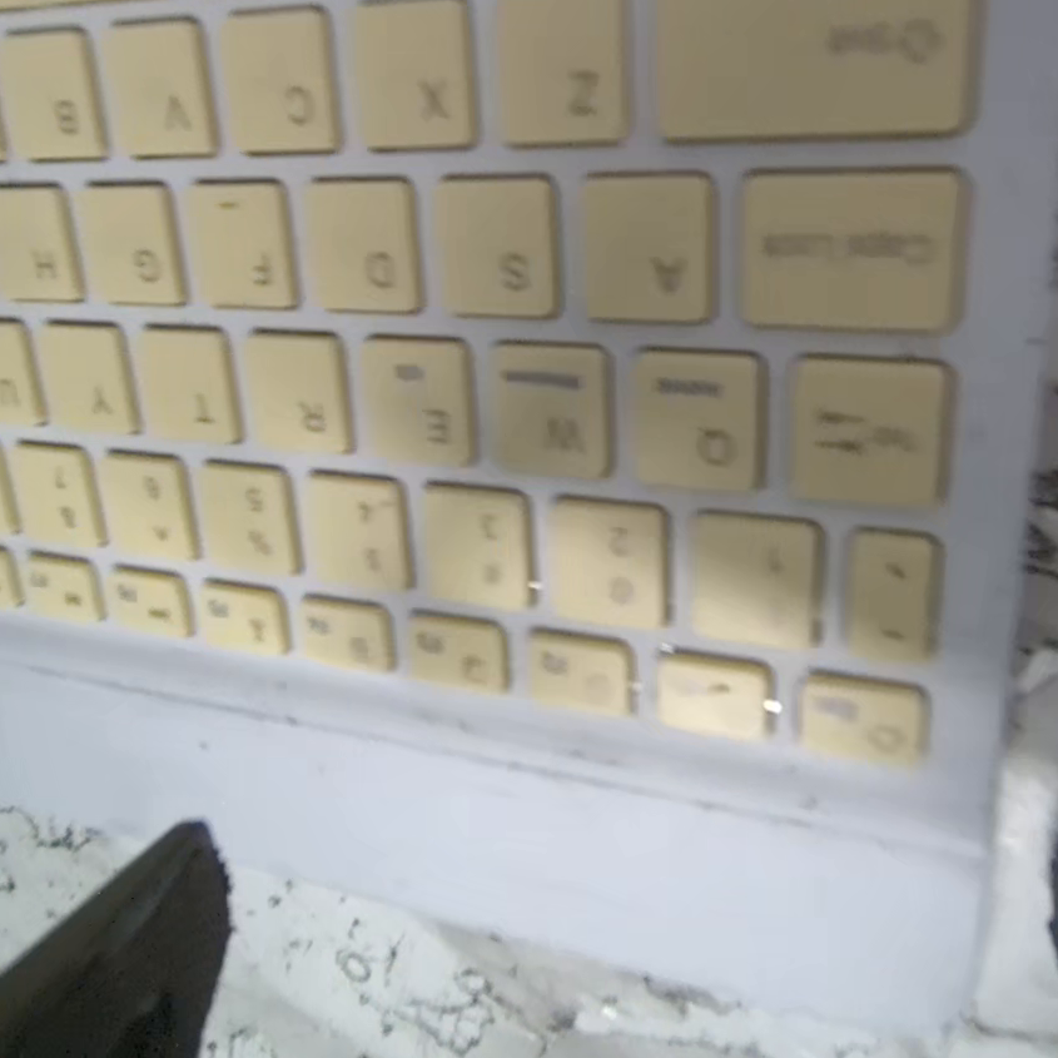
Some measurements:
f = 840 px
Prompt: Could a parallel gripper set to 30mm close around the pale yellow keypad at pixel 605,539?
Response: Yes

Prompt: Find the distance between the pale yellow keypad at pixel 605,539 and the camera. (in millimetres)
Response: 102mm

